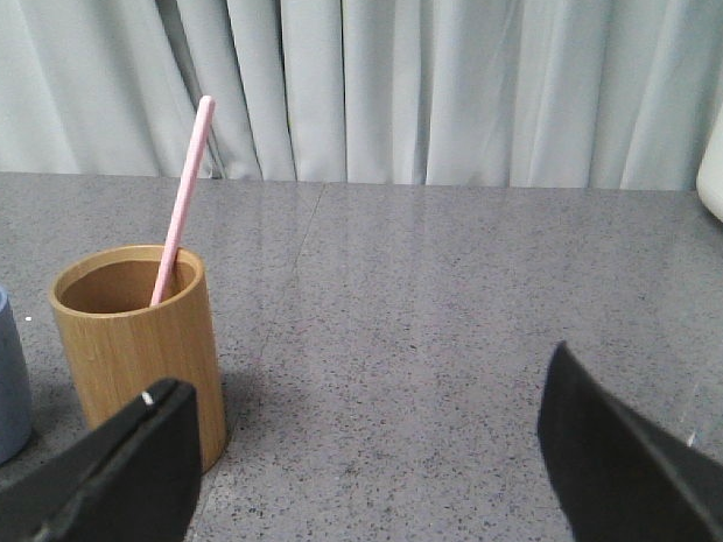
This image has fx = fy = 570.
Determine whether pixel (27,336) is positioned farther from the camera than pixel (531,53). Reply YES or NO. NO.
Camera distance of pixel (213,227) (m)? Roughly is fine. 0.67
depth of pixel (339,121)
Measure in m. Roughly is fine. 0.75
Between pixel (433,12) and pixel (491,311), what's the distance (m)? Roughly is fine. 0.38
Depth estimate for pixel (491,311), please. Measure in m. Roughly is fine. 0.52
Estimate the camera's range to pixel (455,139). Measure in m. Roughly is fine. 0.75
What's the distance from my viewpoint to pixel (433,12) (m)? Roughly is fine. 0.69
